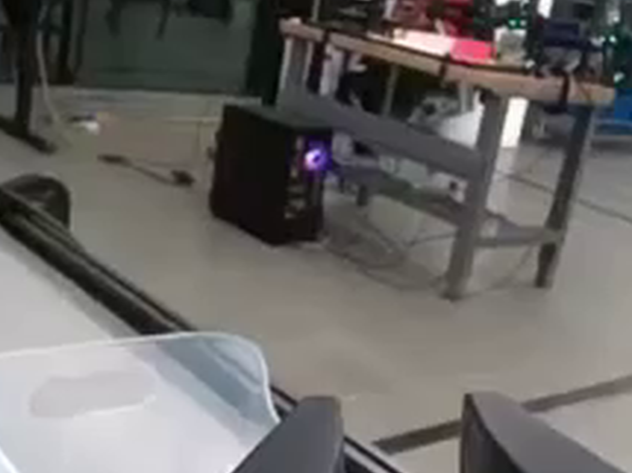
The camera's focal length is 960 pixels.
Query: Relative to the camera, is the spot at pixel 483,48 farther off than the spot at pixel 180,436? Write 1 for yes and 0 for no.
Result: 1
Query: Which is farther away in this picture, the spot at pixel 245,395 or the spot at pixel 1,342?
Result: spot at pixel 1,342
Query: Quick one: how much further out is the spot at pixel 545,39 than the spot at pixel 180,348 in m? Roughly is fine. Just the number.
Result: 1.43
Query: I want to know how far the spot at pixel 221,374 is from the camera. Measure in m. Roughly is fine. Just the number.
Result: 0.42
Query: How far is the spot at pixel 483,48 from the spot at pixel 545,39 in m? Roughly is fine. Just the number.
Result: 0.15
